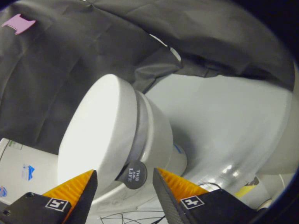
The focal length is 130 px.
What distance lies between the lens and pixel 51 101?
70.0 centimetres

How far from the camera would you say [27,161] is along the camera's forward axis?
0.276 metres

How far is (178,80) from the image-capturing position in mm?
808

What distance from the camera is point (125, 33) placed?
709mm

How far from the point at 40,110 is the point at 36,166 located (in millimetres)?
582

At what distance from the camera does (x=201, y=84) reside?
26.39 inches

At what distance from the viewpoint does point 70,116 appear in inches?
34.28

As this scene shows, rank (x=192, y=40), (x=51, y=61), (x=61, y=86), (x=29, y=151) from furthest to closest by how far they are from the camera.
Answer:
(x=61, y=86) > (x=51, y=61) > (x=192, y=40) > (x=29, y=151)

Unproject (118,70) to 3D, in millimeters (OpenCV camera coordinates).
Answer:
(-233, -384, 940)

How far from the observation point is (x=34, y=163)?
0.300 metres

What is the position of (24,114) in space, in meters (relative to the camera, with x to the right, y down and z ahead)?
(-0.901, -0.006, 0.567)

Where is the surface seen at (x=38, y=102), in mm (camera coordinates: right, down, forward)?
(-779, -102, 629)

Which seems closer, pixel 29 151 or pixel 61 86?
pixel 29 151

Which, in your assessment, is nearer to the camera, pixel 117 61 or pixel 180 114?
pixel 180 114

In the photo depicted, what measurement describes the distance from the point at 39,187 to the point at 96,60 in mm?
950

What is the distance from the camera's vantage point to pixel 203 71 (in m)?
0.701

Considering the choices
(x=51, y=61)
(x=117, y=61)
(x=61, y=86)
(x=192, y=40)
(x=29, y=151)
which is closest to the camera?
(x=29, y=151)

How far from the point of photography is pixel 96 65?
0.812 meters

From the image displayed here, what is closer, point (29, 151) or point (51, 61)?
point (29, 151)

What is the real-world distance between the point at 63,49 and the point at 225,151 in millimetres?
1114

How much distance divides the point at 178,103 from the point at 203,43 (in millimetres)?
414

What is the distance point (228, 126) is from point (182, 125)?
0.243 m

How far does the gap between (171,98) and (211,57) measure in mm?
383
